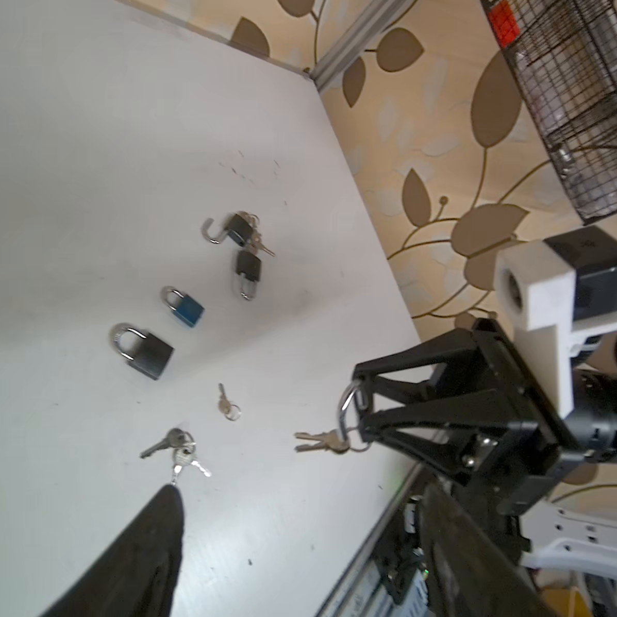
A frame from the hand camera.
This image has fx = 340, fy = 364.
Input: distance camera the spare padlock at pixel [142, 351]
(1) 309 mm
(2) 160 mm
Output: 1
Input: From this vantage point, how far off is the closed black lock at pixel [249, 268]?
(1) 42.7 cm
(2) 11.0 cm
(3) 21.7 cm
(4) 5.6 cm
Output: 1
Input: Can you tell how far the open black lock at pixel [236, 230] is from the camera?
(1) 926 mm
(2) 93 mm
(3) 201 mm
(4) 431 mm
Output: 4
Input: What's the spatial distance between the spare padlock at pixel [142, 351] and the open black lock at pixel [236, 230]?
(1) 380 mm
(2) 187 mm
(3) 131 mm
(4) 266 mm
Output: 2
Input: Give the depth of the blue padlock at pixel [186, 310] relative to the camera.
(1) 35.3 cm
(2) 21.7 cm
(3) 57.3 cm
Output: 1
